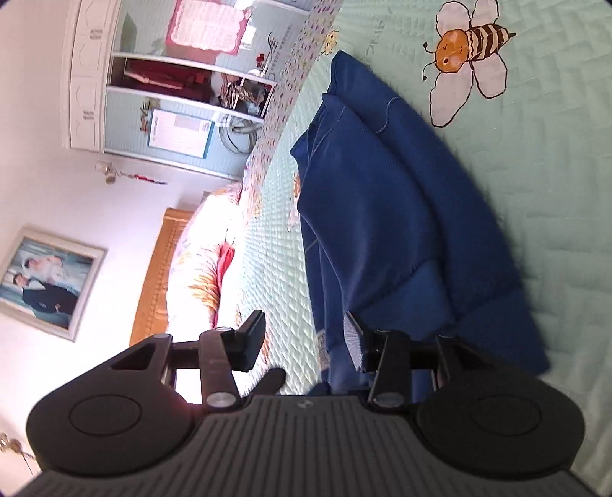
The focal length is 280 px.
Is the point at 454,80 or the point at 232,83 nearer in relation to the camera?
the point at 454,80

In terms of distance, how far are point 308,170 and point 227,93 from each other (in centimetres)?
231.8

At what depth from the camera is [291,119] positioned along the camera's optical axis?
2.464ft

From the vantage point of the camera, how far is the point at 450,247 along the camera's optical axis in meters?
0.150

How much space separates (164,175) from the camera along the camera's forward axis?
2384mm

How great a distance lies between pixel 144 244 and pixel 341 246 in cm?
203.1

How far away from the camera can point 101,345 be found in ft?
4.283

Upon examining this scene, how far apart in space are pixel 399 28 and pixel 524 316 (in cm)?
34.4

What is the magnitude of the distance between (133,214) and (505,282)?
241.2 centimetres

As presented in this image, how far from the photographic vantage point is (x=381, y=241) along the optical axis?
0.668 ft

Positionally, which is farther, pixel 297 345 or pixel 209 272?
pixel 209 272

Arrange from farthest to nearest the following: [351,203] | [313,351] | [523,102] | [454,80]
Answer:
[313,351] > [351,203] > [454,80] > [523,102]

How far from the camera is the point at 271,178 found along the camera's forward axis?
2.715 ft

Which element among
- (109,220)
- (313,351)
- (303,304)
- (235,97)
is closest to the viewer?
(313,351)

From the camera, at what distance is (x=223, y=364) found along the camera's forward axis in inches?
2.86

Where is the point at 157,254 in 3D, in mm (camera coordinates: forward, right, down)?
(1705, -1001, 31)

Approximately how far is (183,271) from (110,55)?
6.806ft

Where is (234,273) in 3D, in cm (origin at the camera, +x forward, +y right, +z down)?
(113.6, -30.0, 10.0)

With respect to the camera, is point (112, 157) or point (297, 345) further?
point (112, 157)

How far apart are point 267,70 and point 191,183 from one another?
1245mm

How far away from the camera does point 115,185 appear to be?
6.749 feet

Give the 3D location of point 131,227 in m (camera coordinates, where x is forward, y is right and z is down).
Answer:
(1.907, -1.370, -0.171)

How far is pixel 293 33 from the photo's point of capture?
1.735m
